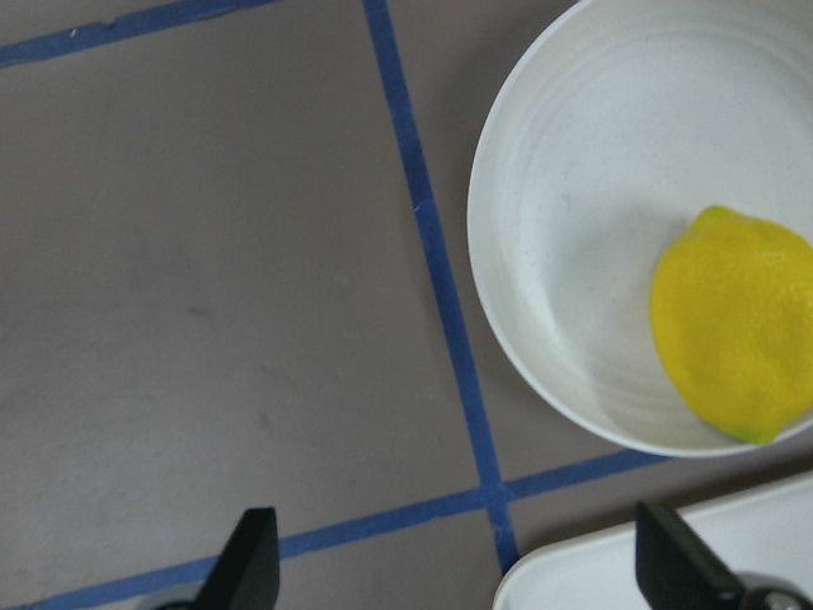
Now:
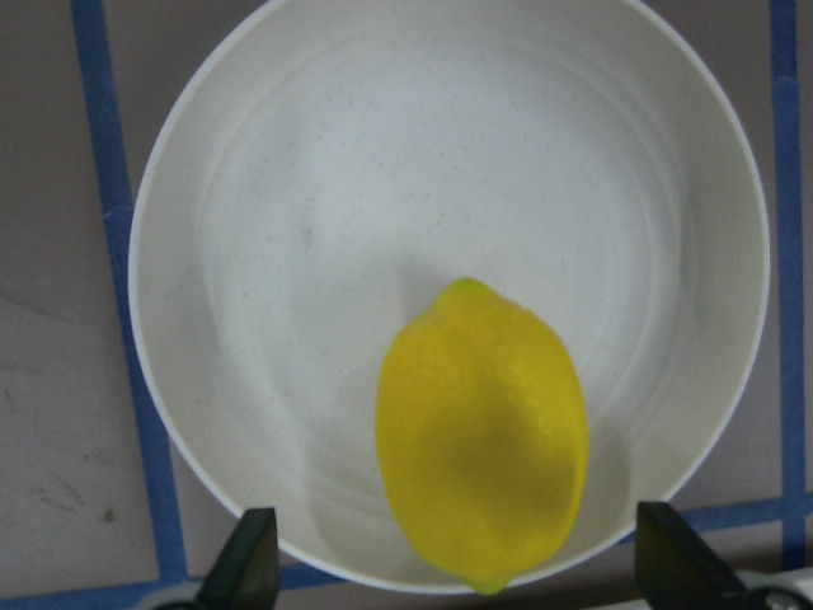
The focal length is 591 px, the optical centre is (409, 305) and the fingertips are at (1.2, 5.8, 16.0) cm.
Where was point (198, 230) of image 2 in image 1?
[494, 207]
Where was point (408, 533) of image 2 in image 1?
[694, 405]
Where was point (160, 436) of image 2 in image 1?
[471, 373]
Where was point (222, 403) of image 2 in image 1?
[525, 335]
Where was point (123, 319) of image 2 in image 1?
[437, 285]
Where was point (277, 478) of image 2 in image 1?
[573, 387]
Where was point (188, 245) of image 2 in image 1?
[490, 219]
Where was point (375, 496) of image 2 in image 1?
[645, 395]
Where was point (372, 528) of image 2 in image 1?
[649, 418]
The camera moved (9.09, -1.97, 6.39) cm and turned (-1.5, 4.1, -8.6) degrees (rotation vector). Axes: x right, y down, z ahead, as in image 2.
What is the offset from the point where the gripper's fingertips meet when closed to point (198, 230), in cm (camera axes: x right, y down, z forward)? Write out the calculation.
In image 1: (494, 207)
Lens distortion: small
Corrected for the turn = (494, 207) rotated by (1.5, -4.1, 8.6) degrees = (466, 203)
Disparity in x = 466 - 198 = 268 px
Pixels from centre = 466 - 409 = 57 px
Depth = (focal length · move right - pixels from centre · move ahead) / disparity = (591 · 9.09 - 57 · 6.39) / 268 = (5372.19 - 364.23) / 268 = 5007.96 / 268 = 18.7 cm
Right of the camera = (x - centre x) · depth / focal length = (198 - 409) · 18.7 / 591 = -6.7 cm
Down from the camera = (y - centre y) · depth / focal length = (230 - 305) · 18.7 / 591 = -2.4 cm
From the fingertips = (right, down, depth) - fingertips = (-6.7, -2.4, 18.7) - (1.2, 5.8, 16.0) = (-7.9, -8.2, 2.7) cm
Would closing now pinch that exact spot? no
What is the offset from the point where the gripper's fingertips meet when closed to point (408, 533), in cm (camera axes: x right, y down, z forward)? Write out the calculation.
In image 1: (694, 405)
Lens distortion: small
Corrected for the turn = (694, 405) rotated by (1.5, -4.1, 8.6) degrees = (626, 423)
Disparity in x = 626 - 408 = 218 px
Pixels from centre = 626 - 409 = 217 px
Depth = (focal length · move right - pixels from centre · move ahead) / disparity = (591 · 9.09 - 217 · 6.39) / 218 = (5372.19 - 1386.63) / 218 = 3985.56 / 218 = 18.3 cm
Right of the camera = (x - centre x) · depth / focal length = (408 - 409) · 18.3 / 591 = 0.0 cm
Down from the camera = (y - centre y) · depth / focal length = (533 - 305) · 18.3 / 591 = 7.1 cm
From the fingertips = (right, down, depth) - fingertips = (0.0, 7.1, 18.3) - (1.2, 5.8, 16.0) = (-1.2, 1.3, 2.3) cm
Would closing now pinch that exact spot? no
